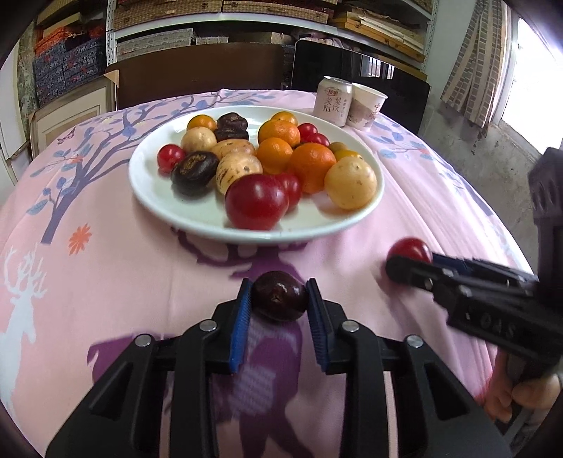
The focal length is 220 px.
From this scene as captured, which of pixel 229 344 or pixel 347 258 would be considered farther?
pixel 347 258

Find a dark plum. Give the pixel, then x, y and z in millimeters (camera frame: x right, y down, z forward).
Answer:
(280, 295), at (1, 32, 106)

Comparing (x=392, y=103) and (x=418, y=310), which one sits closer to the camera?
(x=418, y=310)

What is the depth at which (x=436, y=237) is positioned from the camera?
0.19m

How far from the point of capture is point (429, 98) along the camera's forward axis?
1.03m

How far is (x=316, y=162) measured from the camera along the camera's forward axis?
0.553 feet

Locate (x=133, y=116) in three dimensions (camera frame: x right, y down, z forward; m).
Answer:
(-0.290, -0.233, 0.316)

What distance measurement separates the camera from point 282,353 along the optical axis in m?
0.11

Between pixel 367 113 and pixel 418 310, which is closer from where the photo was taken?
pixel 418 310

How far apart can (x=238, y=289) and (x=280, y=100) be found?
0.43 m

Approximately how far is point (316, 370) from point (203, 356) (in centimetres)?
7.6

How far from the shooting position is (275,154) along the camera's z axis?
186 millimetres

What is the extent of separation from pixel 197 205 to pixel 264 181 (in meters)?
0.07

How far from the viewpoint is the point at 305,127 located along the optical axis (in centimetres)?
25.0

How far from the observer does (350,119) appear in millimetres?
362

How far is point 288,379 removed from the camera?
101 millimetres

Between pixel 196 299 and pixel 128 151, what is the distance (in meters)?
0.24

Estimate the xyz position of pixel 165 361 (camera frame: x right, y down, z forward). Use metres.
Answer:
(-0.041, 0.047, 0.061)
